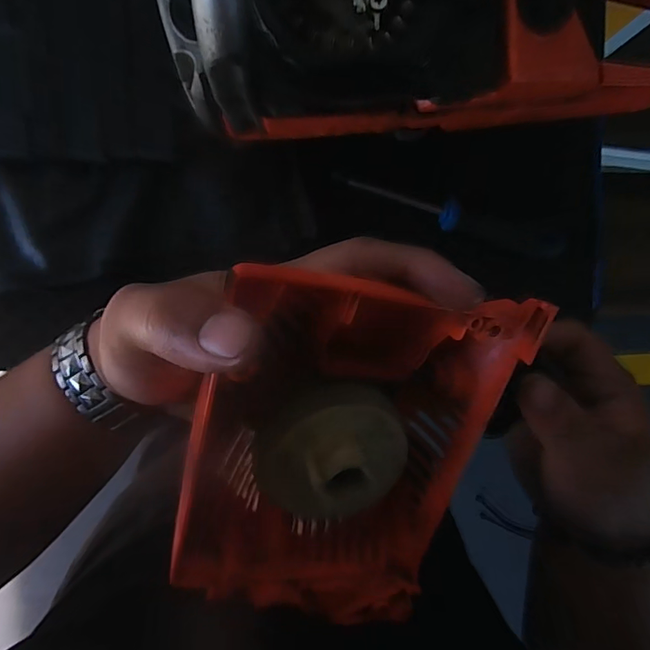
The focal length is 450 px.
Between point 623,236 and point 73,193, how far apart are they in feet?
7.164

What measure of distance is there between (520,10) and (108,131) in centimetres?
29.3

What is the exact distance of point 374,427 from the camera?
0.198 meters

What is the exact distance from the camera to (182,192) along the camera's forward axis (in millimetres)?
359

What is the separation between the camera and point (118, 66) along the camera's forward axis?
0.336m

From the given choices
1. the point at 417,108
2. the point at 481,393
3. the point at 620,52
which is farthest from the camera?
the point at 620,52

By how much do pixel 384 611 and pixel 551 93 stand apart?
13.57 inches

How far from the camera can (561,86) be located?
0.308 m

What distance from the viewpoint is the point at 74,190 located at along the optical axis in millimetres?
348

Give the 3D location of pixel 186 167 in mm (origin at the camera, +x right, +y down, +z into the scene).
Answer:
(-110, -125, 355)

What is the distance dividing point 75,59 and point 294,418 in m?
0.326

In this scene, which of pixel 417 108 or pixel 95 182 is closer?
pixel 417 108

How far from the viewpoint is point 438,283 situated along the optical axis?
0.156 metres

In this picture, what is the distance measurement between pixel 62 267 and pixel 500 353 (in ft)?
1.075

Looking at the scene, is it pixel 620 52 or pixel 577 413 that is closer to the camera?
pixel 577 413

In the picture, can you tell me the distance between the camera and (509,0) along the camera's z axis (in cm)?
25.6

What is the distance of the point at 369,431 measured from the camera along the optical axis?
0.197 meters

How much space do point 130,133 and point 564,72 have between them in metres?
0.312

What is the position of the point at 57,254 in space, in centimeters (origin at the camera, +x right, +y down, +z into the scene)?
(-20.8, -5.5, 35.0)

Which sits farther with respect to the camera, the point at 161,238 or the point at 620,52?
the point at 620,52

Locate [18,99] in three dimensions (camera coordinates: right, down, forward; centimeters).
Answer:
(-22.5, -16.6, 33.0)

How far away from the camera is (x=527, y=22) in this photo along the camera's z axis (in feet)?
0.848

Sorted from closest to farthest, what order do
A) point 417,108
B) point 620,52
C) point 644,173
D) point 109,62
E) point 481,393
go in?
point 481,393
point 417,108
point 109,62
point 620,52
point 644,173
